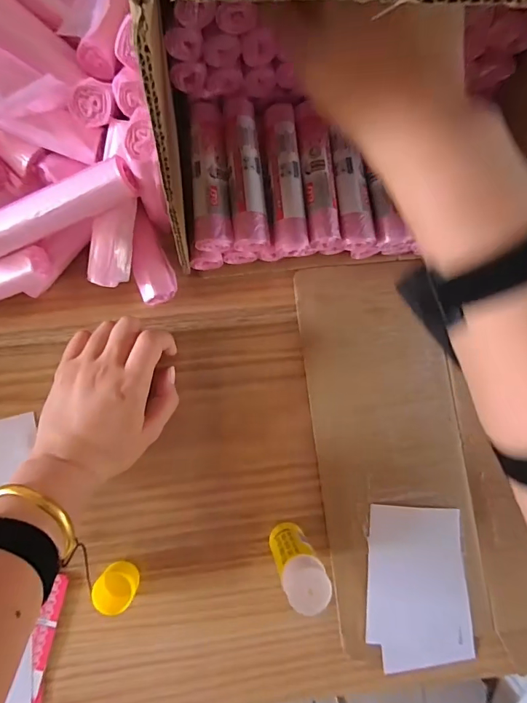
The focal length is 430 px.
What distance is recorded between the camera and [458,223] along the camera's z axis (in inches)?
7.58

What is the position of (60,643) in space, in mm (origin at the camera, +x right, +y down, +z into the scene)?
(-160, 231, 341)

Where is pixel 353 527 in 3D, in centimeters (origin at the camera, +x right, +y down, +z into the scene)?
(7.6, 14.9, 36.5)

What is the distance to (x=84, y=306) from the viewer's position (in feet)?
1.245

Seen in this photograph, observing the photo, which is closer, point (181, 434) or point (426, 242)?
point (426, 242)

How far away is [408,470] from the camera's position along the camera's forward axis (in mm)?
367

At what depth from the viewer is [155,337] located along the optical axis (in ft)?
1.088

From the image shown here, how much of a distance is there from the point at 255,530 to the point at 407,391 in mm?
177

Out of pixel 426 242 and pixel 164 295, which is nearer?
pixel 426 242

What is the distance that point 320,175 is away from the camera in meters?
0.346

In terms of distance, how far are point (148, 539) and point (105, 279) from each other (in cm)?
22.0

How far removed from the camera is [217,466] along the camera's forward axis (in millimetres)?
376

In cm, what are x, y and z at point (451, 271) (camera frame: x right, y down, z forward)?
(8.8, -3.7, 20.1)

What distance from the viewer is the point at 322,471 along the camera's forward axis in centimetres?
37.3

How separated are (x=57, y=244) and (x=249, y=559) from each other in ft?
1.008

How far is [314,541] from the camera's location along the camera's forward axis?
0.366 metres

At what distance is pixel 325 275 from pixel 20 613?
1.060ft

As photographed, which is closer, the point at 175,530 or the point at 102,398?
the point at 102,398

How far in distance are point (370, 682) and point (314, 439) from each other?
0.671ft

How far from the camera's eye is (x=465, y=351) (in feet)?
0.701

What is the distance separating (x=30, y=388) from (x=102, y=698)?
0.259m
